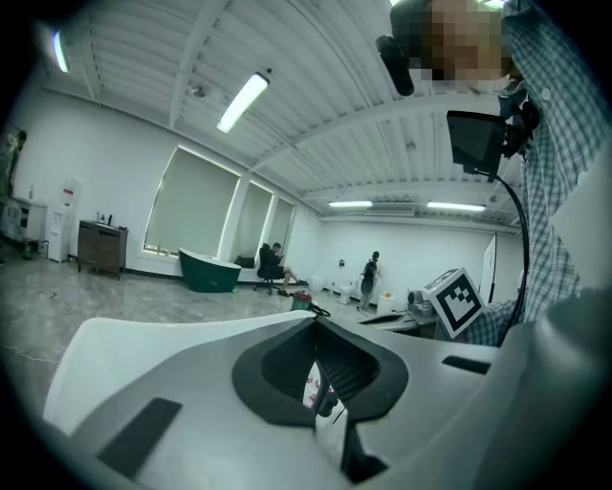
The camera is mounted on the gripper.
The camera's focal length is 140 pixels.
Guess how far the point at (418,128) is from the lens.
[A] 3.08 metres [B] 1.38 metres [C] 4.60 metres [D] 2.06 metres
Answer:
[B]
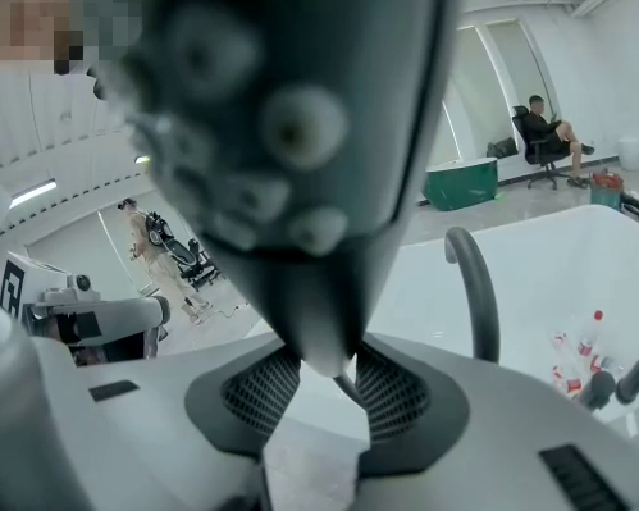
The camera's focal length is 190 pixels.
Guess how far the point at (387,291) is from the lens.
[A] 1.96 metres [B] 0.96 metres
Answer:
[B]
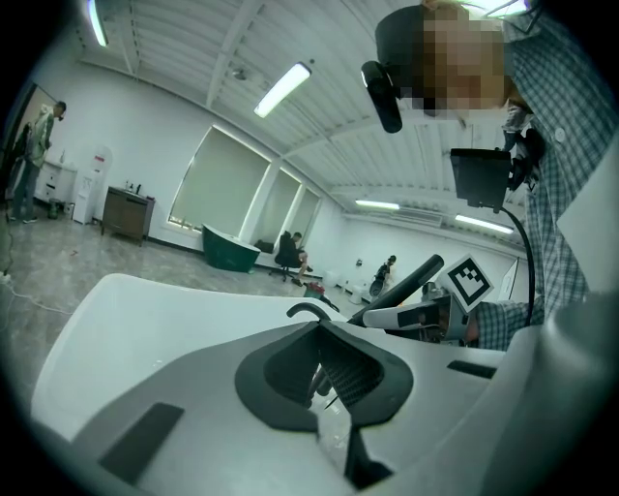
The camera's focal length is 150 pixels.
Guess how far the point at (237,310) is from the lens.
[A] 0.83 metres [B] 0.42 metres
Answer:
[A]
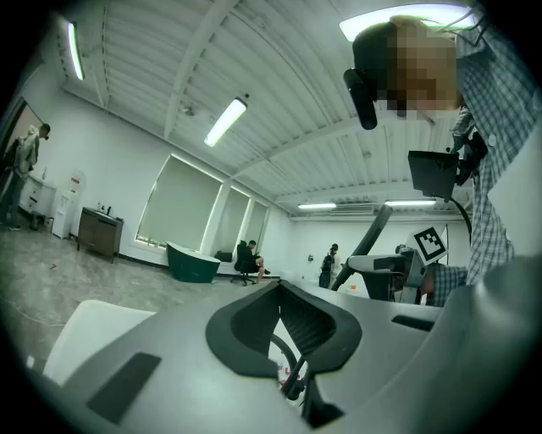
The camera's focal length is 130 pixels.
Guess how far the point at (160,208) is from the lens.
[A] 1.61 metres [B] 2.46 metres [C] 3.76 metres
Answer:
[B]
